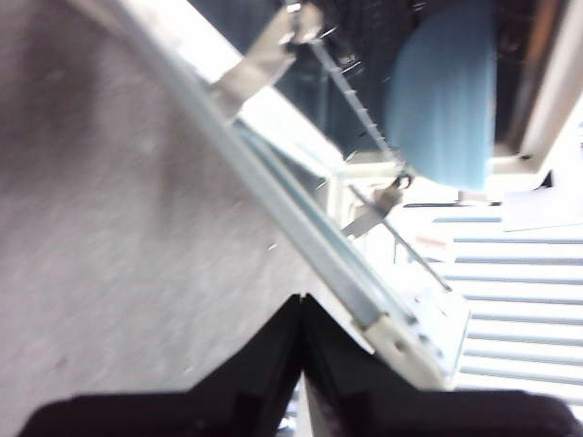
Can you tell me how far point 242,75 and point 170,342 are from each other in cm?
16.6

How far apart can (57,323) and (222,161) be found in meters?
0.149

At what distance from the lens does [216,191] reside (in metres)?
0.290

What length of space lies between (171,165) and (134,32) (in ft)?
0.394

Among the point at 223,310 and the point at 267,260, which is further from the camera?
the point at 267,260

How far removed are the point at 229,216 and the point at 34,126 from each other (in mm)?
148

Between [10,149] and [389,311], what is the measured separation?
15.0 cm

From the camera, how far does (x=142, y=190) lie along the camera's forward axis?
8.91 inches

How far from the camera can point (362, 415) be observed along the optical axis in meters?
0.055

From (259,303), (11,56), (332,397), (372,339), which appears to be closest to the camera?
(332,397)

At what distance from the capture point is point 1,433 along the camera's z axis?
0.160m

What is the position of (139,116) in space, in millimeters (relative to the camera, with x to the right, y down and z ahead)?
(-78, -53, 225)

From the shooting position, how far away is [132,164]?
22.1cm

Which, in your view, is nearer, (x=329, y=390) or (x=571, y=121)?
(x=329, y=390)

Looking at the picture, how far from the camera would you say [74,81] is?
19.0 cm

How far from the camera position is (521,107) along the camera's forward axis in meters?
0.221

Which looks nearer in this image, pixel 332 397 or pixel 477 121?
pixel 332 397

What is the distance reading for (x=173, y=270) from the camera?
0.819ft

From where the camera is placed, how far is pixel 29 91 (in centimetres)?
17.1

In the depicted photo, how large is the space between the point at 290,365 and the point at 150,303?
6.01 inches

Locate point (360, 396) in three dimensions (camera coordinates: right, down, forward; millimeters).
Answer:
(9, 24, 58)

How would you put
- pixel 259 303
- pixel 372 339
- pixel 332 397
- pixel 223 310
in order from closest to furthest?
pixel 332 397, pixel 372 339, pixel 223 310, pixel 259 303

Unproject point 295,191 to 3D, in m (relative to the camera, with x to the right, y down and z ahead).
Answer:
(0.001, -0.007, 0.119)
